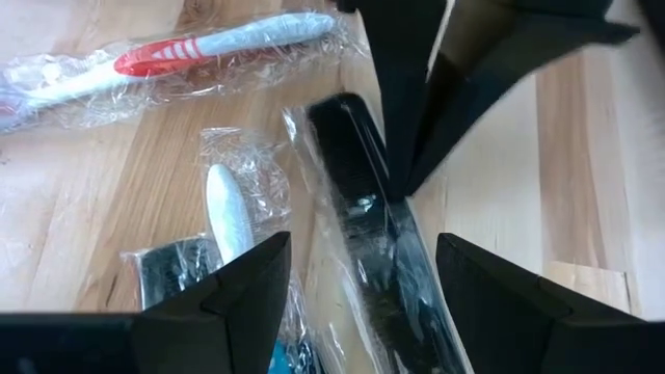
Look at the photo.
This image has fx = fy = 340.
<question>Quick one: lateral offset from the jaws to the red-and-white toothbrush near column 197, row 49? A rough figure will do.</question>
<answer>7 cm to the left</answer>
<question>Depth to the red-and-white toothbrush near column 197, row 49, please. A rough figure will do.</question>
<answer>14 cm</answer>
